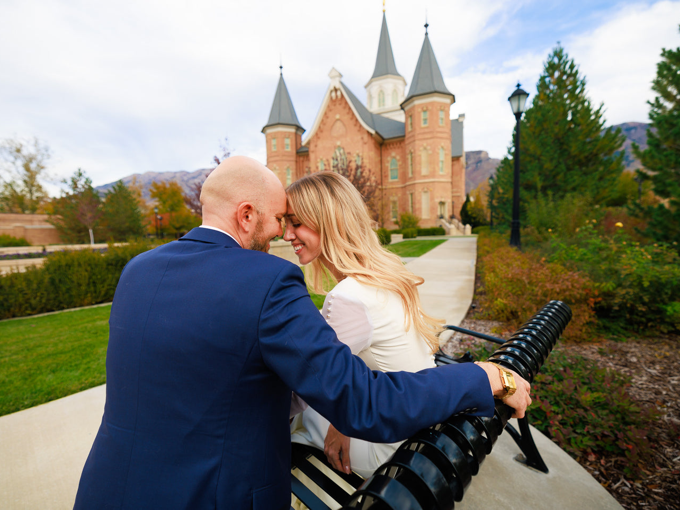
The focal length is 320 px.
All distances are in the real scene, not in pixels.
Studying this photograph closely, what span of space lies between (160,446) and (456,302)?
6.03m

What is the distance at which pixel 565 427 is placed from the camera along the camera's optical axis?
2631mm

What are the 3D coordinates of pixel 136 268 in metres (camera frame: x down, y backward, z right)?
(0.05, -1.22, -0.77)

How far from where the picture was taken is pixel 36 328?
245 inches

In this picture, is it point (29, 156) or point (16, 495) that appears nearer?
point (16, 495)

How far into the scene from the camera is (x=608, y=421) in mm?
2467

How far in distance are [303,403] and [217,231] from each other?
100 cm

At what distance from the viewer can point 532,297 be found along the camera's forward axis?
495cm

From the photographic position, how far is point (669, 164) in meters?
9.36

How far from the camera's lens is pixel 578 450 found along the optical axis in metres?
2.47

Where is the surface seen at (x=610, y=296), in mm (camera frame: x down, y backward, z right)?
(635, -5032, 4174)

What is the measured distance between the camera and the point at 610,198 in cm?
1740

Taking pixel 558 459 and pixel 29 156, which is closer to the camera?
pixel 558 459

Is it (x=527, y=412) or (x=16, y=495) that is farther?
(x=527, y=412)

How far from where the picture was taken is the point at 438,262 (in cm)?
1126

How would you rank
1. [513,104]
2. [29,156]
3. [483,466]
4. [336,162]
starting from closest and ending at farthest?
[483,466], [513,104], [336,162], [29,156]

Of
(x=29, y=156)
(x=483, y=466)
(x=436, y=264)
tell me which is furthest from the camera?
(x=29, y=156)

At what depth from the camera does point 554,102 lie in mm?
16695

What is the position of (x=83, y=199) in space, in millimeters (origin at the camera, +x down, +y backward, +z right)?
(-4556, -26253, -20978)

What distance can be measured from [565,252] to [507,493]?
5.54 metres

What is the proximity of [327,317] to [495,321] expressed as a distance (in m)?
4.70

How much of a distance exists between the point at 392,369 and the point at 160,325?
1061 millimetres

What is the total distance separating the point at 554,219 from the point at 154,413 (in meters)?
11.3
